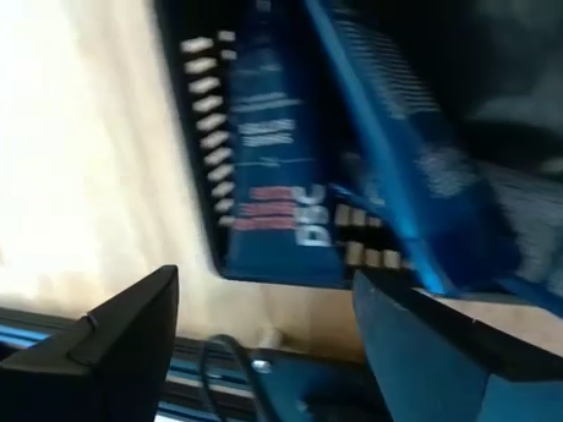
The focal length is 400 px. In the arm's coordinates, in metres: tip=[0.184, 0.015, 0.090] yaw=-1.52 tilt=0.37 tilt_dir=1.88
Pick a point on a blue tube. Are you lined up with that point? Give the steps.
Blue tube: pixel (449, 224)
Spot straight below the gripper: (301, 226)
Gap right in the picture: about 0.046 m
Gap up in the picture: about 0.015 m
Picture right, in the arm's axes = (cos(yaw), sin(yaw)) = (cos(-1.52), sin(-1.52)) = (0.051, -0.999)
Picture up, in the arm's axes = (-sin(yaw), cos(yaw)) = (0.999, 0.051)
Move = gap right * picture right + gap up * picture up = 0.046 * (0.051, -0.999) + 0.015 * (0.999, 0.051) = (0.017, -0.045) m
Target = tip + move = (0.184, 0.015) + (0.017, -0.045) = (0.201, -0.030) m
Length of the move = sqrt(0.017^2 + (-0.045)^2) = 0.048 m
Lined up (within 0.02 m)? 0.048 >= 0.02, so no
